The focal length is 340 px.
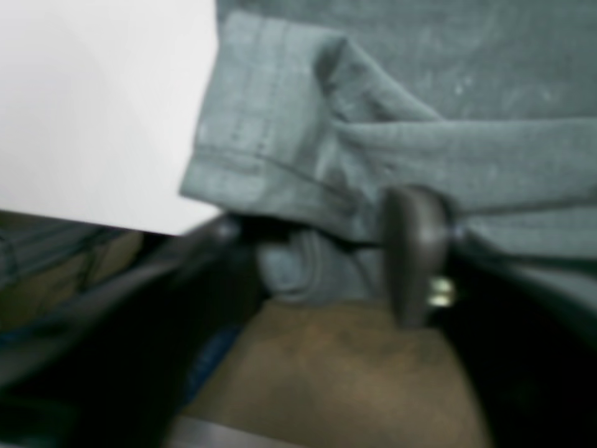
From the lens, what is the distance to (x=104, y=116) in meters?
0.15

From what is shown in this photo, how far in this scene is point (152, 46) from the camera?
13.2 centimetres

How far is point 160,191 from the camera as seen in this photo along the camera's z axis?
0.15m

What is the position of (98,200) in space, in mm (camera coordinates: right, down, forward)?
(-89, -10, 160)

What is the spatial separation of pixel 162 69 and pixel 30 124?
71 millimetres

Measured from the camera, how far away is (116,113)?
0.475ft

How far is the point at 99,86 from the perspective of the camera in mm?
143

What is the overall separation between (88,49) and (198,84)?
0.156 feet

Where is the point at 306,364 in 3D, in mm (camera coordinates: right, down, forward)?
(25, 404, 969)

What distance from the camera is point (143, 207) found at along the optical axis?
0.508ft

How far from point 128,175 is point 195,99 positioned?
0.05 metres

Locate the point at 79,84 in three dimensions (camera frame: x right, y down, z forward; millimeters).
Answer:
(-88, -56, 145)

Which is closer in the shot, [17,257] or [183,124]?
[183,124]

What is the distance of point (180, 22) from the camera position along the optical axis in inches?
4.98

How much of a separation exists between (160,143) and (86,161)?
38mm

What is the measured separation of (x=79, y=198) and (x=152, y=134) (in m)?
0.05

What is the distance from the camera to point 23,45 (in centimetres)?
14.7

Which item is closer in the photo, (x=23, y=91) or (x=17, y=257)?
(x=23, y=91)

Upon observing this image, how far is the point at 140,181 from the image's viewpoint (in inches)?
5.96

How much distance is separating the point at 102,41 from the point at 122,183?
55 millimetres

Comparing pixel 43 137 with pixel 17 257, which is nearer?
pixel 43 137
